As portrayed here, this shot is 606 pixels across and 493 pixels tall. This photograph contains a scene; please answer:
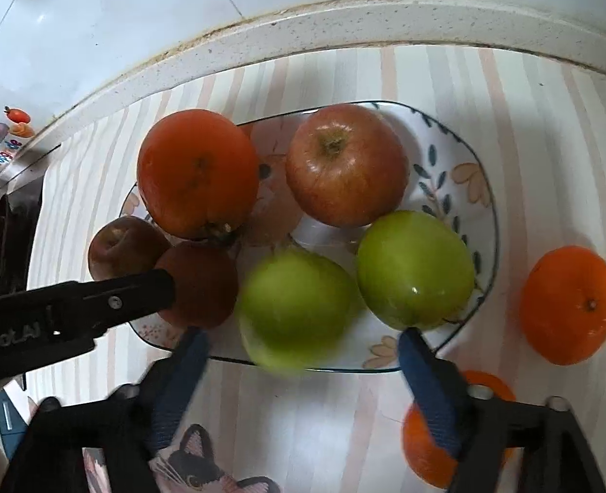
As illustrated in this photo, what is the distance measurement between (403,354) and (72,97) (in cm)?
48.5

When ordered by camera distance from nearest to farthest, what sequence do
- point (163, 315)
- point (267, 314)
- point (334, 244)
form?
point (267, 314) → point (163, 315) → point (334, 244)

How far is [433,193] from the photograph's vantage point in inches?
6.44

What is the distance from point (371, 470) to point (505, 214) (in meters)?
0.184

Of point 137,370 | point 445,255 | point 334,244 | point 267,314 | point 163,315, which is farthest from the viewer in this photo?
point 137,370

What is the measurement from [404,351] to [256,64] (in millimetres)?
273

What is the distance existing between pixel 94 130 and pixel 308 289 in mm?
425

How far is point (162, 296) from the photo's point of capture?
124 mm

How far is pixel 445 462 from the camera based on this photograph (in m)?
0.099

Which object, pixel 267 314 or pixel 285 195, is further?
pixel 285 195

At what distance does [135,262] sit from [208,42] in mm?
208

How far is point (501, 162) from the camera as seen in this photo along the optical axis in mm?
162

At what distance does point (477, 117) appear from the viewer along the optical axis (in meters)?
0.172

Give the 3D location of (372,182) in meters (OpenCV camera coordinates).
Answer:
(0.031, -0.028, 0.130)

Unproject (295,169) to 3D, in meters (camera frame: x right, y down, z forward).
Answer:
(-0.003, -0.036, 0.138)

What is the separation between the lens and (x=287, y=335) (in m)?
0.129

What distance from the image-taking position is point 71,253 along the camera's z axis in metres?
0.299

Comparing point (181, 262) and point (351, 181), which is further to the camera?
point (181, 262)

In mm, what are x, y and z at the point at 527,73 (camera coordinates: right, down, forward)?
(183, -142, 162)

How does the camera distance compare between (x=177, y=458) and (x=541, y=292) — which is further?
(x=177, y=458)

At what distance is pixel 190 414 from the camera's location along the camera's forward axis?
0.652ft

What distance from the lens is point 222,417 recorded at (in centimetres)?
19.0

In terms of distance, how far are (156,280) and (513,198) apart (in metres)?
0.208
